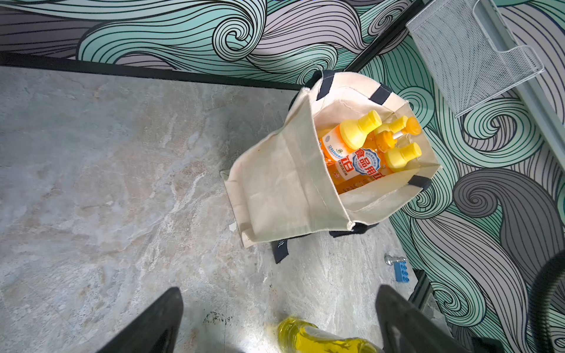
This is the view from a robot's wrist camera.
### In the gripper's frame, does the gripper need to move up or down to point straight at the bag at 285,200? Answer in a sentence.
Shift down.

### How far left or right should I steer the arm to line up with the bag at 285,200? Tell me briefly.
Something like 0.9 cm to the right.

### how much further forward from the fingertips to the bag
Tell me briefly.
About 16.8 cm along the axis.

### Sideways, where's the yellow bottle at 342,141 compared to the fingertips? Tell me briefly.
Looks like 11.4 cm to the right.

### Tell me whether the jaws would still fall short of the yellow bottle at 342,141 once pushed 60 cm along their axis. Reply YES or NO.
NO

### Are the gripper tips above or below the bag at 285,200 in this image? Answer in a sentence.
In the image, the gripper tips are below the bag at 285,200.

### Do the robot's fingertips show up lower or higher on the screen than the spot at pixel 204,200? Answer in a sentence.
In the shot, the robot's fingertips appear lower than the spot at pixel 204,200.

